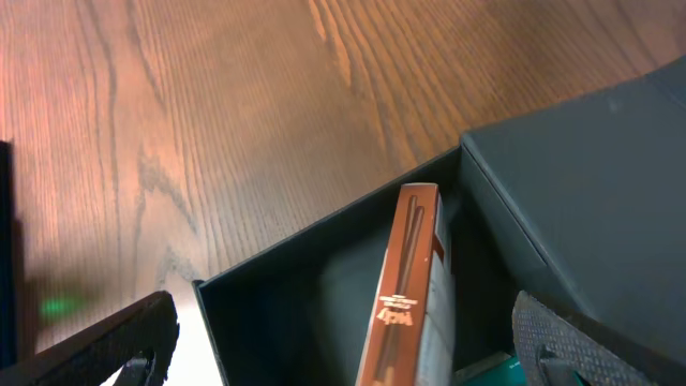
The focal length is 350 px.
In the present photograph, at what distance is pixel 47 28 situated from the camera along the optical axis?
18.54 inches

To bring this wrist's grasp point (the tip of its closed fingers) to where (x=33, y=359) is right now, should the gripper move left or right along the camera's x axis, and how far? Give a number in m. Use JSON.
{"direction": "left", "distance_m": 0.053}

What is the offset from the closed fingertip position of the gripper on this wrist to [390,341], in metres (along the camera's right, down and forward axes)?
(0.020, 0.023, 0.039)

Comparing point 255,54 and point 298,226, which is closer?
point 298,226

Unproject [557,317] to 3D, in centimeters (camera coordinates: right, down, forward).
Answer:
(4.8, 2.8, 7.6)

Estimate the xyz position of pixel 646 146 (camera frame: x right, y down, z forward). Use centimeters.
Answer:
(18.0, -2.6, 20.1)

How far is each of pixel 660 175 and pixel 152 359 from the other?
0.254 m

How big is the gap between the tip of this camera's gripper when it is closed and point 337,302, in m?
0.175

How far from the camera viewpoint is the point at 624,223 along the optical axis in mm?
174

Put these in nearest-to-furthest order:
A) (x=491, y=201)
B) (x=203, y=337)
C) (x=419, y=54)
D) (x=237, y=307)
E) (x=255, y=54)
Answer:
(x=491, y=201) → (x=237, y=307) → (x=203, y=337) → (x=419, y=54) → (x=255, y=54)

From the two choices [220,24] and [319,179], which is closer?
[319,179]

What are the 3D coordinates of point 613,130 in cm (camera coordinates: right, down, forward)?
(16.3, -3.6, 20.5)

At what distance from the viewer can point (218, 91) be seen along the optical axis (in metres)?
0.358

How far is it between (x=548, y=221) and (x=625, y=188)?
0.177 ft

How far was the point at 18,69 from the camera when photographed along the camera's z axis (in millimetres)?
460

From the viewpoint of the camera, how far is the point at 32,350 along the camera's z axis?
32.0cm

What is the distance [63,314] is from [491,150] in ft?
1.288

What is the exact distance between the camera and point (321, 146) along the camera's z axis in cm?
30.8

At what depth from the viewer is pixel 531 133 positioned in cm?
19.3

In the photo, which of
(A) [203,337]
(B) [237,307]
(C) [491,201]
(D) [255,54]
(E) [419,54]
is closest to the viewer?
(C) [491,201]

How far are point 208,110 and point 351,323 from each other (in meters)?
0.248

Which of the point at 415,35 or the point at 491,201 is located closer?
the point at 491,201

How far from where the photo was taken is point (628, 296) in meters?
0.158

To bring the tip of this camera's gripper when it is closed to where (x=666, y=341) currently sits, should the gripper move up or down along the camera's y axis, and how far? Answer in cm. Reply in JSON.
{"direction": "down", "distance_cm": 3.1}

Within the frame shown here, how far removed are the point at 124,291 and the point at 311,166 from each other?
0.674 ft

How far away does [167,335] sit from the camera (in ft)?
0.298

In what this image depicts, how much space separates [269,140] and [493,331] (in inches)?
9.35
